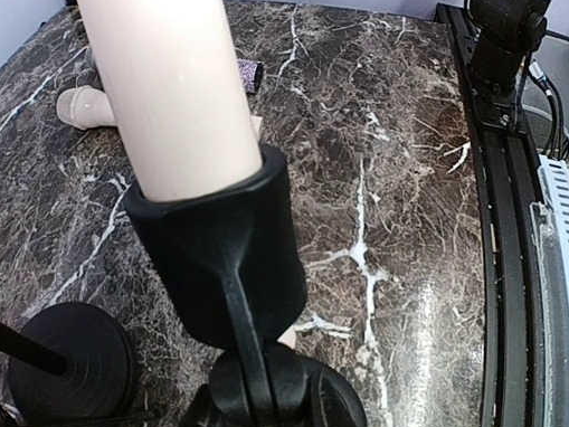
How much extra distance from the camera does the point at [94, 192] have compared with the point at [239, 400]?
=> 266 mm
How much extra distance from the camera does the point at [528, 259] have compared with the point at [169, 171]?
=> 218 mm
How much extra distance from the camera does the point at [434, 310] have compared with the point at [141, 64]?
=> 210 mm
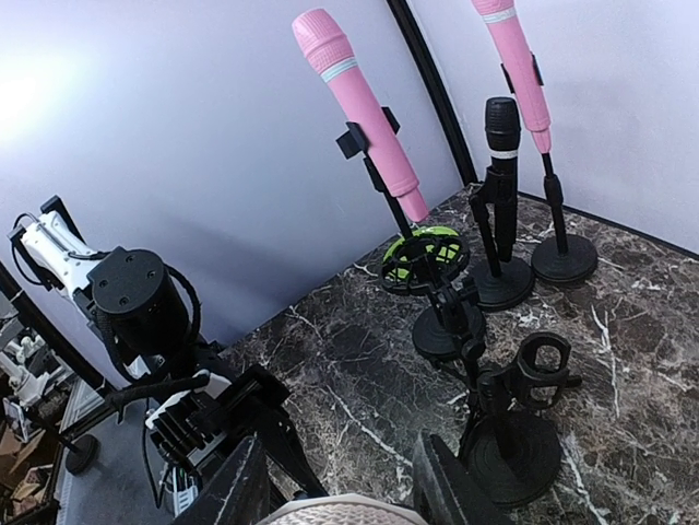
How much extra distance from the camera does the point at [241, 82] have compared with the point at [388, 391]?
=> 150 mm
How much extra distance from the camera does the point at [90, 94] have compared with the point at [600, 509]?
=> 298 mm
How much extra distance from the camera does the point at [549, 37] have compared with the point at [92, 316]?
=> 147 mm
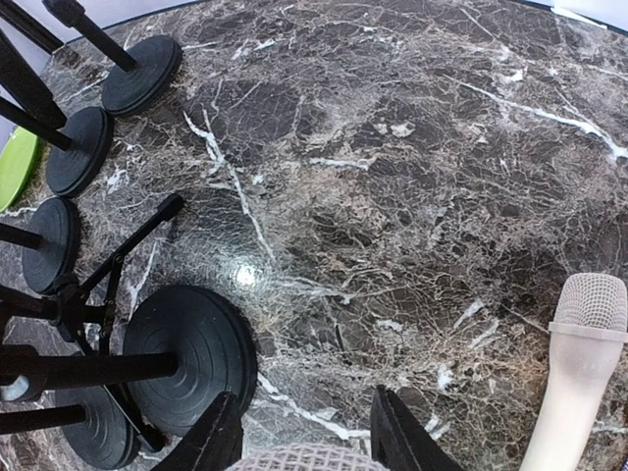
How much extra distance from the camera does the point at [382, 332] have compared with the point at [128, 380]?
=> 32 mm
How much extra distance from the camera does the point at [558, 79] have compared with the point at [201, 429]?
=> 123 mm
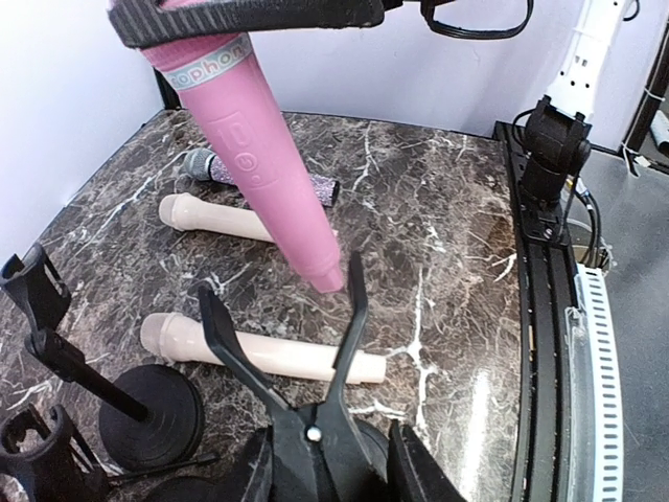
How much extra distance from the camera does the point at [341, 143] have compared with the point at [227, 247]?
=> 134 mm
